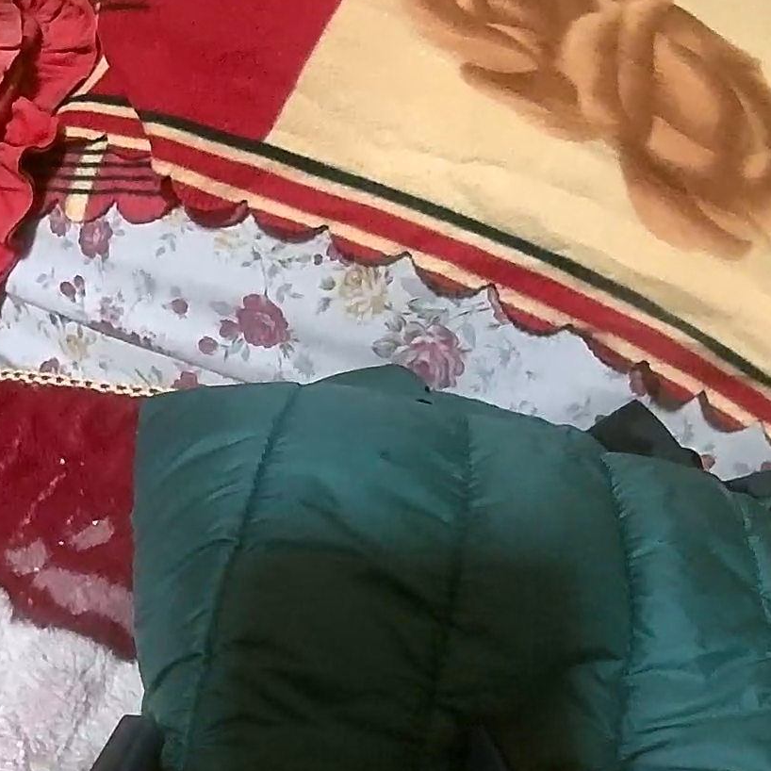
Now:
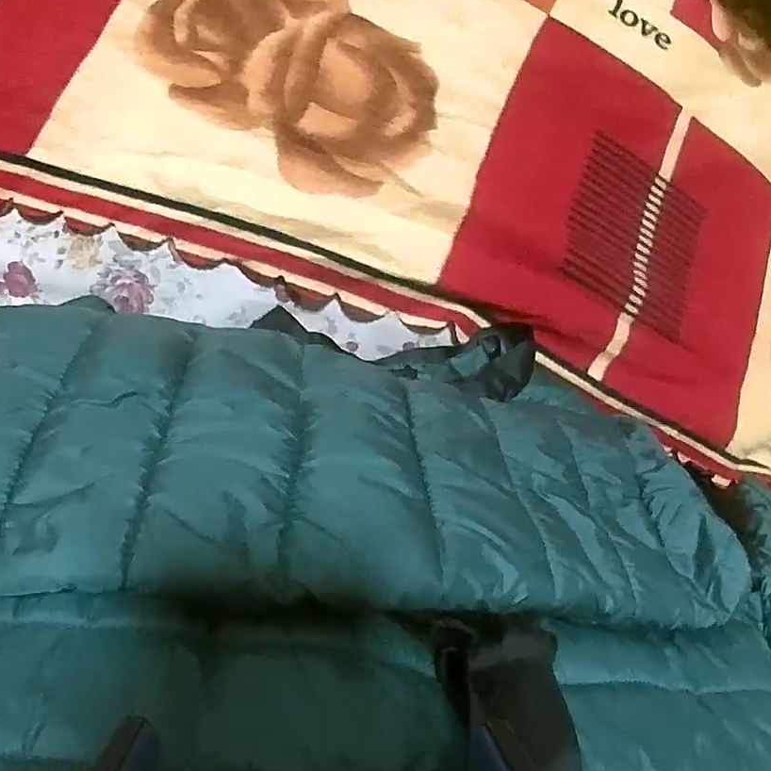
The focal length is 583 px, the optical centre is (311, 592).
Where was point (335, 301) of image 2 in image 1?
[697, 400]
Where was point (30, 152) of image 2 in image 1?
[270, 136]
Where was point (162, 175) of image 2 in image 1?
[476, 191]
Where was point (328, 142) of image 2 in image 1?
[688, 178]
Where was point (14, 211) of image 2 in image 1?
[250, 220]
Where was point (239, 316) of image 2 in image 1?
[581, 408]
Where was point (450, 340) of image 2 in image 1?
out of view
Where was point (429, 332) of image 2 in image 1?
out of view
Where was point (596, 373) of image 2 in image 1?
out of view
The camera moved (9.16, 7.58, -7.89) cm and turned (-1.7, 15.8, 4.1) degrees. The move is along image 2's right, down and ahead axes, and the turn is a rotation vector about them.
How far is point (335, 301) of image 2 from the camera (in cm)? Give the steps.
In image 1: (697, 400)
Lens distortion: too large to triangulate
Depth ≈ 32.7 cm
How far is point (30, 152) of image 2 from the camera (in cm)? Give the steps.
In image 1: (270, 136)
Lens distortion: too large to triangulate
Depth ≈ 25.1 cm
